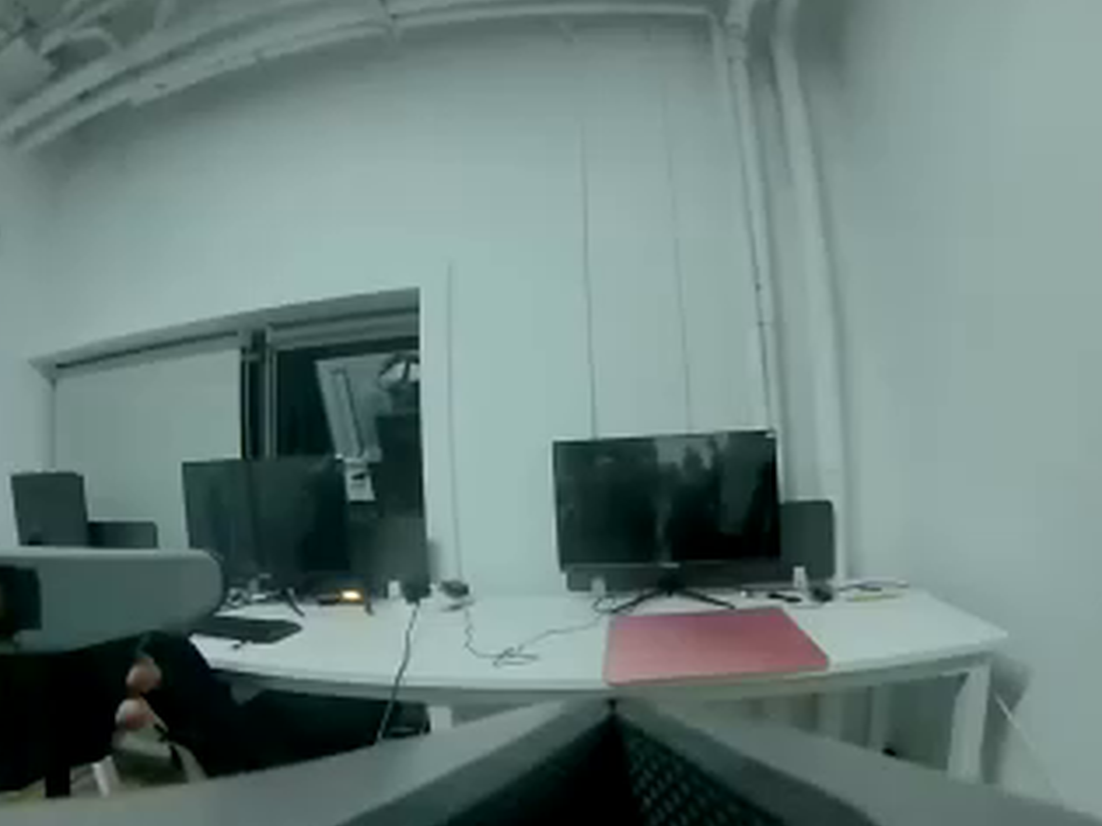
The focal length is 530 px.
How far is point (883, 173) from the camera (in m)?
1.540
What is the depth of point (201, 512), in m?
1.432
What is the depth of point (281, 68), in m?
1.718
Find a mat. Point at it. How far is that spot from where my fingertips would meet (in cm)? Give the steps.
Where the fingertips would meet: at (590, 694), depth ≈ 10.7 cm
Mat: at (715, 645), depth ≈ 109.9 cm
Ahead = object depth - fingertip depth = 109.9 - 10.7 = 99.2 cm
Right of the fingertips ≈ 20.7 cm
Down from the fingertips ≈ 38.3 cm
Straight-line distance = √(ahead² + right² + down²) = √(99.2² + 20.7² + 38.3²) = 108.3 cm
